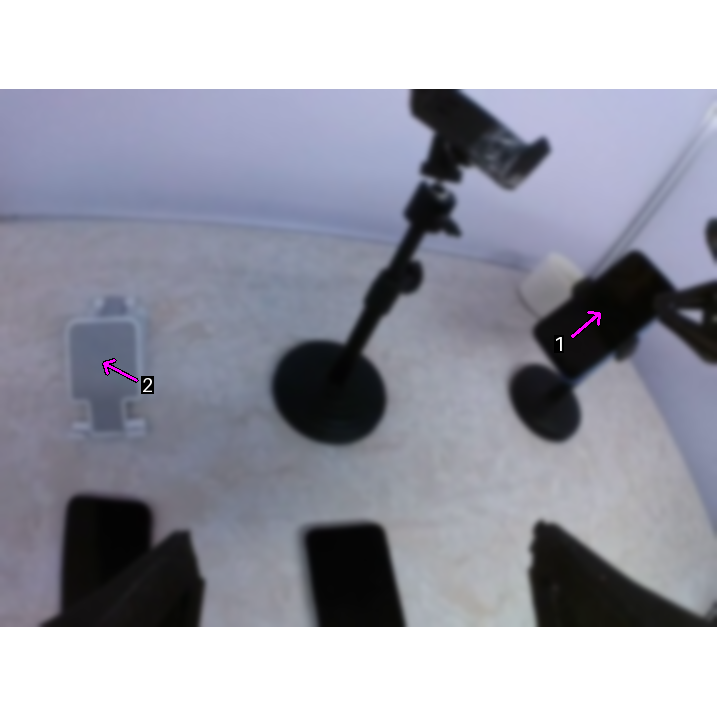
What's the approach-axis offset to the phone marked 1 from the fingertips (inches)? approximately 10 inches
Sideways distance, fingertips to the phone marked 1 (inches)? 9 inches to the right
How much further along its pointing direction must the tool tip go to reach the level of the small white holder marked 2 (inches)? approximately 7 inches
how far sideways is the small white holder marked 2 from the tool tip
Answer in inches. 8 inches to the left
